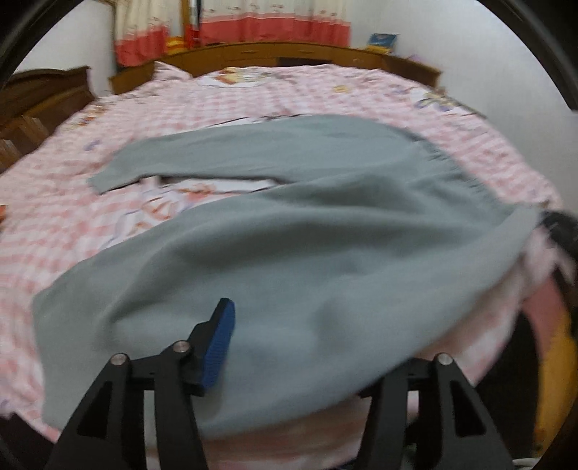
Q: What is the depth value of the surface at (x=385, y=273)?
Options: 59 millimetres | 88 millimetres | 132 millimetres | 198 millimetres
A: 132 millimetres
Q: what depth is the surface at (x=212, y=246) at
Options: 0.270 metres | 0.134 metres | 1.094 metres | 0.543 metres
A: 0.134 metres
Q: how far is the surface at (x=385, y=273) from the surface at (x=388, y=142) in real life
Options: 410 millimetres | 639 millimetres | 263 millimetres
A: 263 millimetres
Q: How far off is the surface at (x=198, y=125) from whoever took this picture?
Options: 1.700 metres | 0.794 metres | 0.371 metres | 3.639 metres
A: 0.371 metres
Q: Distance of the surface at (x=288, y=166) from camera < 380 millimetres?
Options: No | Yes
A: Yes
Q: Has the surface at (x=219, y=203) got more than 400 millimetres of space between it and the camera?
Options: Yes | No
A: No
